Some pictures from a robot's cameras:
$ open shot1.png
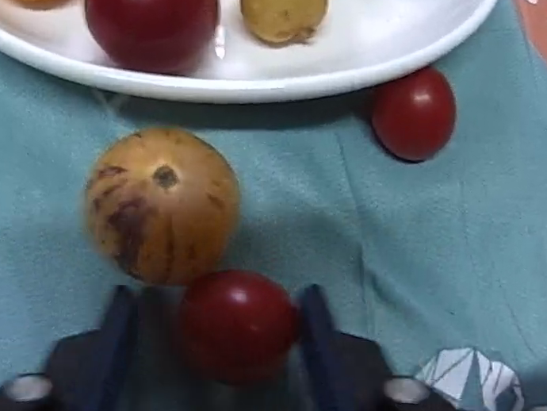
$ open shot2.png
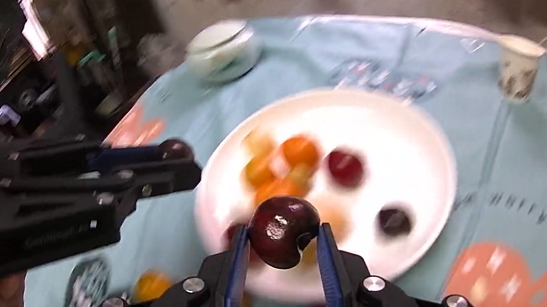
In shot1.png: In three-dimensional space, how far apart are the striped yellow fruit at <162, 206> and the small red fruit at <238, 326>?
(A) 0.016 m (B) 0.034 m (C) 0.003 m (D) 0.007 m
(B) 0.034 m
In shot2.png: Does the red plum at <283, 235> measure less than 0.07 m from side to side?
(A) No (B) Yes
(B) Yes
